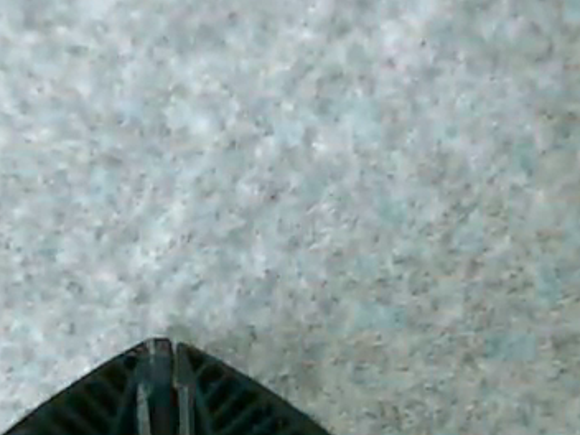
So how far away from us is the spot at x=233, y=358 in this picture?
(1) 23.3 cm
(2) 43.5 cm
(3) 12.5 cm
3
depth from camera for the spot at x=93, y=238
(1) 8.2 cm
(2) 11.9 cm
2
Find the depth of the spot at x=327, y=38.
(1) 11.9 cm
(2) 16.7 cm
1
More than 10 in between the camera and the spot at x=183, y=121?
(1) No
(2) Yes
1
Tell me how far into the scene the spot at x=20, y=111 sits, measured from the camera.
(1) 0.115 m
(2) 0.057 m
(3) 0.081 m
1
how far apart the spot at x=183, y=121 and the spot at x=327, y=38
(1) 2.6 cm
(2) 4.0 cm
1
